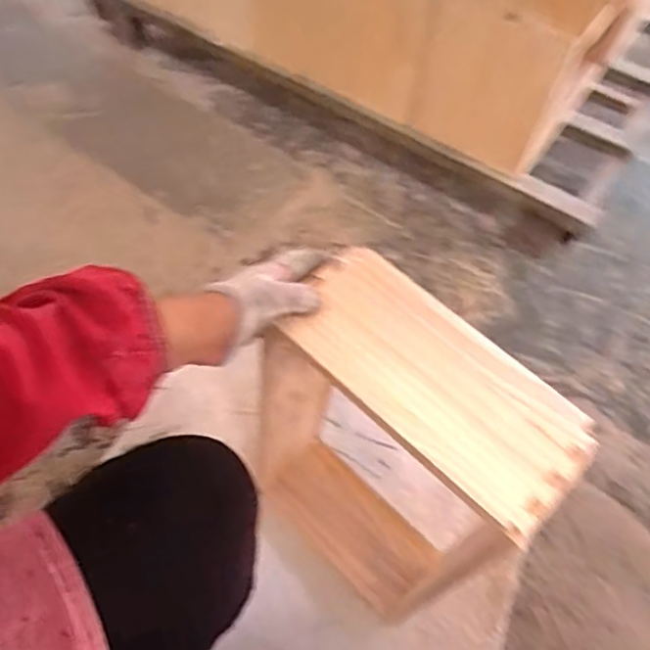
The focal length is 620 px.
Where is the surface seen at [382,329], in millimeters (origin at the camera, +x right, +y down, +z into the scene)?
(48, 4, 519)

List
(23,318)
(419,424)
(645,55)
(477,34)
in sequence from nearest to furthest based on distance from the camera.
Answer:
(23,318), (419,424), (477,34), (645,55)

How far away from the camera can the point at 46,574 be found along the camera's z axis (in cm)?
42.0

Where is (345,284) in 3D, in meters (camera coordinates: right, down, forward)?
(0.017, -0.035, 0.533)

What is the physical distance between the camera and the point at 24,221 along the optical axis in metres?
1.352

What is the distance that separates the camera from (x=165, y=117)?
4.618ft

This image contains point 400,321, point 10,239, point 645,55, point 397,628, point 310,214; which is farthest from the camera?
point 645,55

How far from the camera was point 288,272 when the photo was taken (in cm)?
53.0

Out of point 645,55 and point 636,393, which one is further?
point 645,55

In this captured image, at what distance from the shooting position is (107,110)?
1.400m

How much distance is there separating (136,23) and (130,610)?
53.53 inches

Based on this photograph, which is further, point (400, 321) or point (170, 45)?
point (170, 45)

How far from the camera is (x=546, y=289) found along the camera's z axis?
114.7 centimetres

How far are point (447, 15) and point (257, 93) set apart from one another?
0.564 m

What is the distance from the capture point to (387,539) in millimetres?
875

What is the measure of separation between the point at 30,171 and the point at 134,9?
0.470 metres

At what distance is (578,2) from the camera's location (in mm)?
888

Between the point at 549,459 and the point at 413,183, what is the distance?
93.2cm

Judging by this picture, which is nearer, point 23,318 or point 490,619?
point 23,318

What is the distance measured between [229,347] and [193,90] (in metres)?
1.145

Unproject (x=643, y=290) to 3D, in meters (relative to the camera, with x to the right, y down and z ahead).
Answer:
(0.624, -0.068, 1.218)

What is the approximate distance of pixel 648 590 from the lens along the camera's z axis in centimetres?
88.4

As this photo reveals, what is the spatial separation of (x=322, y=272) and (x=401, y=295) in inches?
2.84
